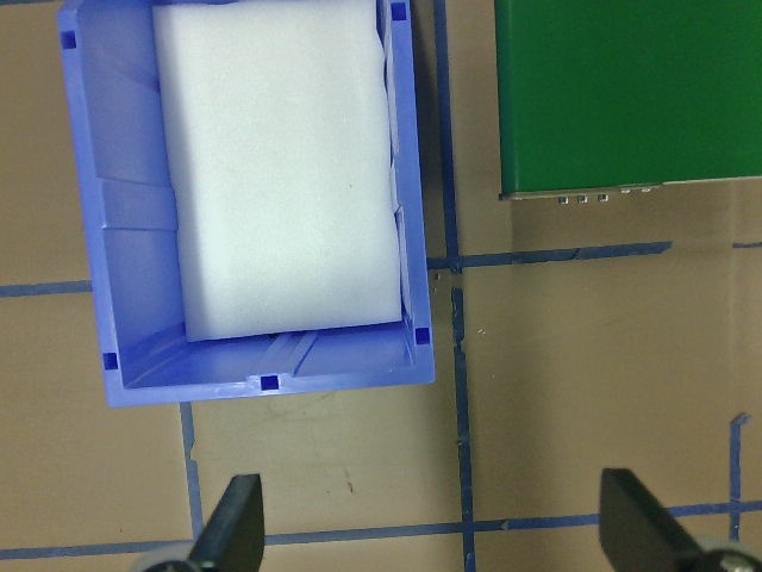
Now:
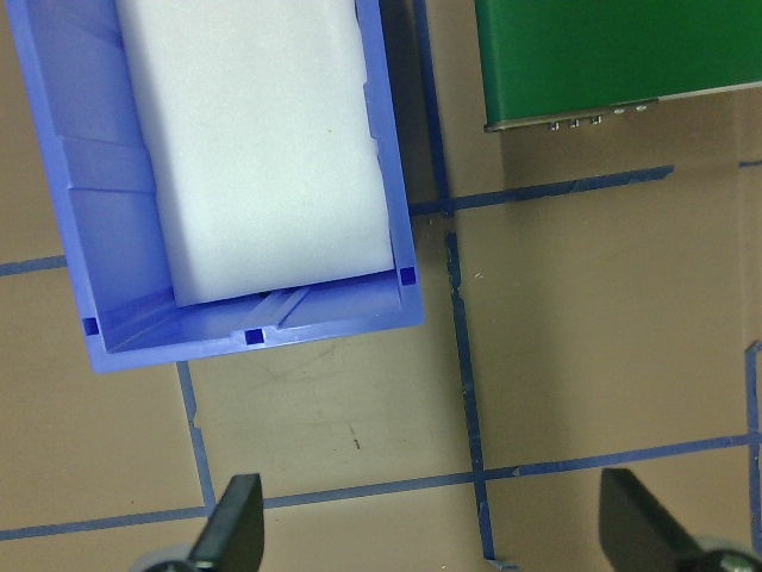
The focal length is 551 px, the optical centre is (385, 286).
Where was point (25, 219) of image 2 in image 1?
[44, 244]
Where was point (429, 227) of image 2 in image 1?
[436, 281]
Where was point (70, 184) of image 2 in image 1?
[105, 223]
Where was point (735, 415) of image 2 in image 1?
[718, 484]
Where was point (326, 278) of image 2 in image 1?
[336, 325]
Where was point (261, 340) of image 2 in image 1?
[276, 386]
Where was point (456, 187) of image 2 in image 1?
[466, 246]
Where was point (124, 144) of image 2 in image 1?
[154, 184]
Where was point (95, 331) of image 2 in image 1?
[114, 366]
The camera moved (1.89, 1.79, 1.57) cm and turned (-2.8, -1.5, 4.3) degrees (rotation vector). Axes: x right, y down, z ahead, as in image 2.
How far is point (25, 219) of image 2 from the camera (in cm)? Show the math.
Match in image 1: (44, 244)
Lens distortion: small
Without the rotation = (44, 244) rotated by (2.8, 1.5, -4.3) degrees = (59, 243)
Disparity in x = 59 - 25 = 34 px
Pixels from centre = 59 - 385 = -326 px
Depth = (focal length * move right - pixels from centre * move ahead) / disparity = (551 * 1.89 - (-326) * 1.57) / 34 = (1041.39 - (-511.82)) / 34 = 1553.21 / 34 = 45.7 cm
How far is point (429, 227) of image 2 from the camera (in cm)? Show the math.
Match in image 1: (436, 281)
Lens distortion: small
Without the rotation = (436, 281) rotated by (2.8, 1.5, -4.3) degrees = (449, 250)
Disparity in y = 250 - 227 = 23 px
Pixels from centre = 250 - 286 = -36 px
Depth = (focal length * move down - pixels from centre * move ahead) / disparity = (551 * 1.79 - (-36) * 1.57) / 23 = (986.29 - (-56.52)) / 23 = 1042.81 / 23 = 45.3 cm
